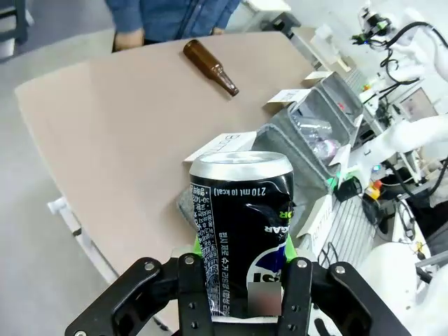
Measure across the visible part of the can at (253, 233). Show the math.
Real size ~ 3.8 cm
Opposite edges: (198, 236), (287, 232)
Size in pixels = sqrt((287 - 198)**2 + (236 - 232)**2) = 89 px
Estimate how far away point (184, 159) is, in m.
0.503
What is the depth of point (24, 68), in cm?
122.6
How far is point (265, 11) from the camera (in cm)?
137.0
